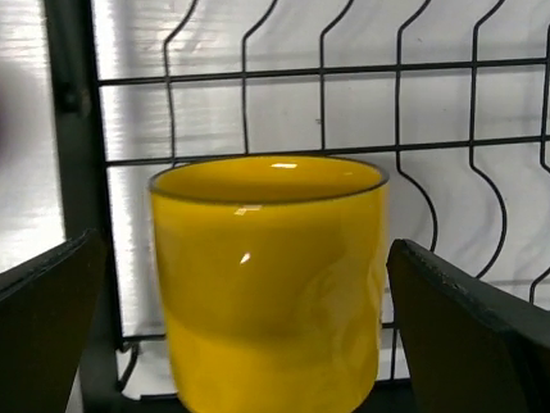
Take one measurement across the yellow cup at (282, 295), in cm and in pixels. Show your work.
Real size: about 7.5 cm
Edge pixels: (162, 295), (381, 295)
Size in the image = 381 - 162 = 219 px
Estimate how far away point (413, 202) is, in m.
0.268
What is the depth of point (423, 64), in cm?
25.3
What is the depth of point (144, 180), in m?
0.261
